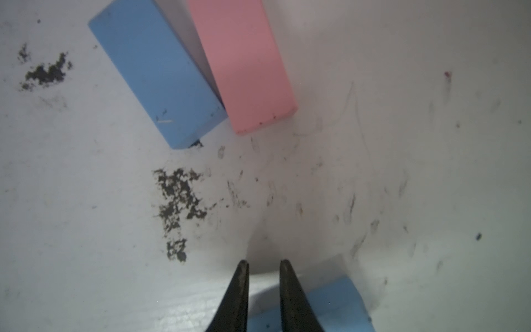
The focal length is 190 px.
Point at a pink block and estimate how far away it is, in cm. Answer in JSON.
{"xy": [231, 23], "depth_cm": 7.7}
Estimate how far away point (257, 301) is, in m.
0.101
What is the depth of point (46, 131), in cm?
9.7
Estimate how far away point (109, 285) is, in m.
0.102
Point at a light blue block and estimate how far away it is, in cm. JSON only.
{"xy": [325, 300], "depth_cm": 9.6}
